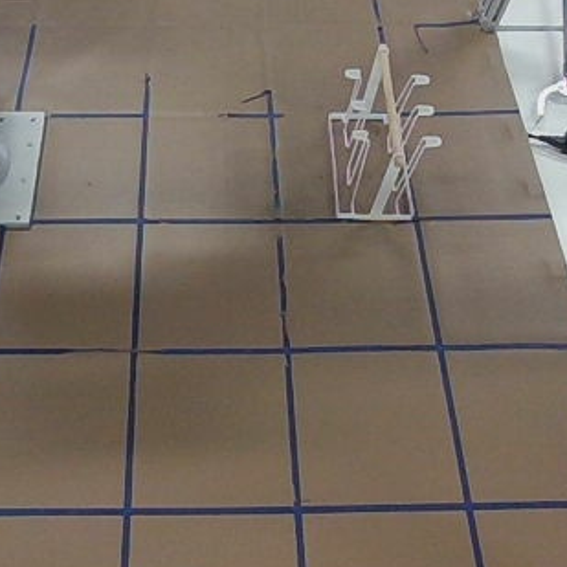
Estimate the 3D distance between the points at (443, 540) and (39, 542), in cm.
55.5
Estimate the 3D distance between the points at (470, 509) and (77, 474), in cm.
55.8
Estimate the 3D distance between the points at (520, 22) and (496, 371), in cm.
89.2
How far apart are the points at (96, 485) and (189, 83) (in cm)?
78.1
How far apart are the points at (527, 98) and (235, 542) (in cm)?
107.5
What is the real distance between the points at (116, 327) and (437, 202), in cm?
60.3
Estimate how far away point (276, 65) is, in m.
1.364
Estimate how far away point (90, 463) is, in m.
0.980
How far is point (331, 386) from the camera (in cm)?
103.3
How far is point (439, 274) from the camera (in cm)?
112.7
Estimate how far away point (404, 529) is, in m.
0.932
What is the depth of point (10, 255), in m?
1.148
